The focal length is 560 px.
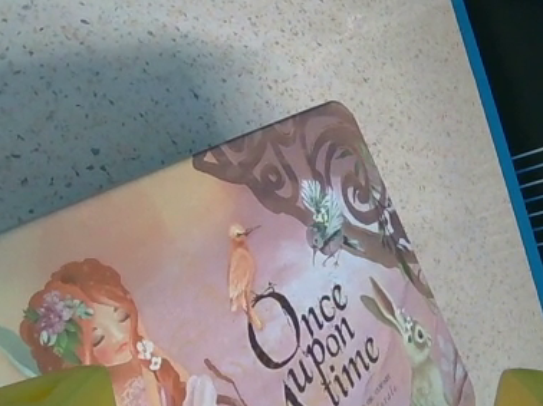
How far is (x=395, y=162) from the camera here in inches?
18.39

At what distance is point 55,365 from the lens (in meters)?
0.148

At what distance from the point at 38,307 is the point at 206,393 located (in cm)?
5.9

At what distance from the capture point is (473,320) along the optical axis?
488 millimetres

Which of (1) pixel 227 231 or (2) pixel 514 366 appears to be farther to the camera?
(2) pixel 514 366

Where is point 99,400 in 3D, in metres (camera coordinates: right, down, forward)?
(-0.027, 0.031, 0.090)

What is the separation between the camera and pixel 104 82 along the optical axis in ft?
0.935

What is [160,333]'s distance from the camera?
0.563ft

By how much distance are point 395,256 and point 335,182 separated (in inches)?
2.03

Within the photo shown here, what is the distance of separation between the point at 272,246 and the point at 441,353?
12.2cm

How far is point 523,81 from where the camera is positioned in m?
0.676

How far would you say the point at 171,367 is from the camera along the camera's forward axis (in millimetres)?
171

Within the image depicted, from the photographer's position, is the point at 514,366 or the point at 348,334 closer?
the point at 348,334

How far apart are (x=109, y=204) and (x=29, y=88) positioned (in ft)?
0.383

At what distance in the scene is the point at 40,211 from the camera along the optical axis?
244 millimetres

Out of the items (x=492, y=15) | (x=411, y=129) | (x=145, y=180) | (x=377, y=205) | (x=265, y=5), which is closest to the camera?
(x=145, y=180)

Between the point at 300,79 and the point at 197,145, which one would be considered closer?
the point at 197,145

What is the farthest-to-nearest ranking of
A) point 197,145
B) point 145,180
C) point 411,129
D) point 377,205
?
point 411,129 > point 197,145 > point 377,205 > point 145,180

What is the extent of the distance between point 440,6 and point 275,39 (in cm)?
32.8

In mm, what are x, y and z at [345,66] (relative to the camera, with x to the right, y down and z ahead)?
(60, -111, 450)

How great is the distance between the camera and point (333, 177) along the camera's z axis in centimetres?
25.3

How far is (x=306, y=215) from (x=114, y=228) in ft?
0.292

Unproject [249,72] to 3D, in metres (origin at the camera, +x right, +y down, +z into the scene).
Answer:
(-0.014, -0.085, 0.365)
